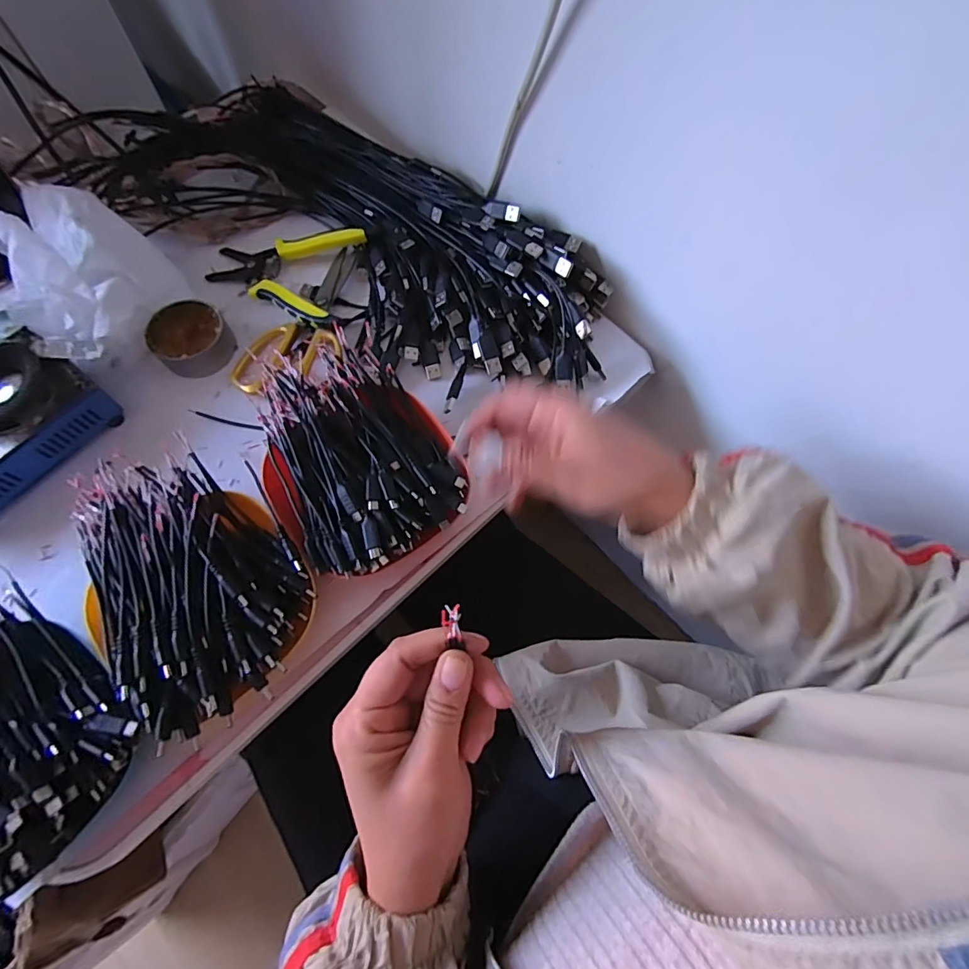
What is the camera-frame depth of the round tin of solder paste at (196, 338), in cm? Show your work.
Edges: (145, 341), (236, 341)
Real span parallel to the image plane: about 8.2 cm
Span in the image = 236 - 145 = 91 px
Focal length: about 490 px
Distance = focal length * real span / span in the image = 490 * 8.2 / 91 = 44.2 cm
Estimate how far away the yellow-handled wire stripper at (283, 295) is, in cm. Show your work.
Edges: (205, 278), (365, 236)
Real span parallel to the image plane: about 15.8 cm
Span in the image = sqrt((365 - 205)^2 + (278 - 236)^2) = 165 px
Distance = focal length * real span / span in the image = 490 * 15.8 / 165 = 46.9 cm
